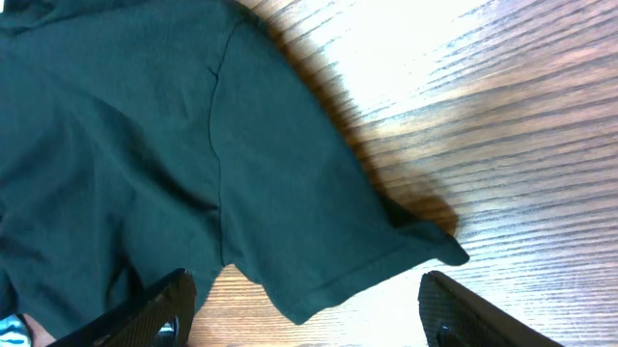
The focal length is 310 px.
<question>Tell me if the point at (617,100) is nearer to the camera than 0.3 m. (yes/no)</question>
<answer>Yes</answer>
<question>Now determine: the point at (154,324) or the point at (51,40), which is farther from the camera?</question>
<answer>The point at (51,40)</answer>
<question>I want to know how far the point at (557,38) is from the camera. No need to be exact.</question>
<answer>0.14 m</answer>
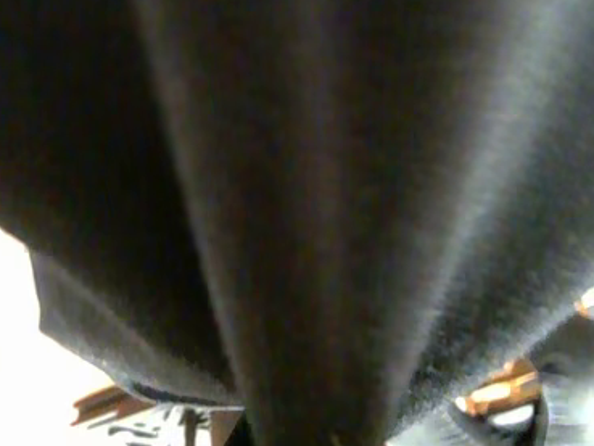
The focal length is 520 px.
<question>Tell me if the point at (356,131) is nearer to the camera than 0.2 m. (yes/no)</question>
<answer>Yes</answer>
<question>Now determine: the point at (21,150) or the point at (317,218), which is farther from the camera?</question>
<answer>The point at (21,150)</answer>
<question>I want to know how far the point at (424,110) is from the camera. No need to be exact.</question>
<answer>0.09 m</answer>
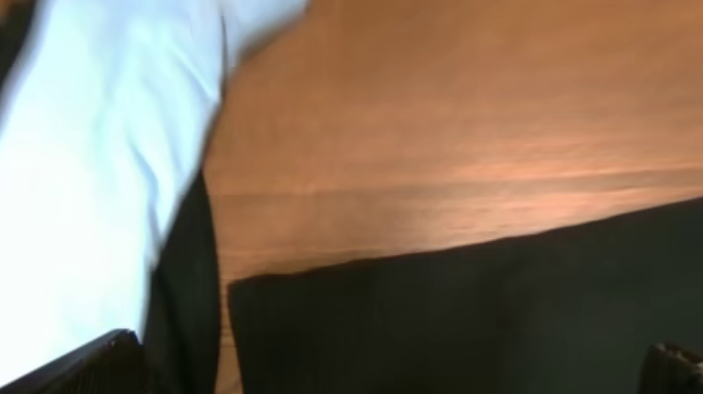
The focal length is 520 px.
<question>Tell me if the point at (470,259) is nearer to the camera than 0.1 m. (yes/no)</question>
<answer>No</answer>
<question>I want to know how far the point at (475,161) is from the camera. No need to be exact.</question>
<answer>0.30 m</answer>
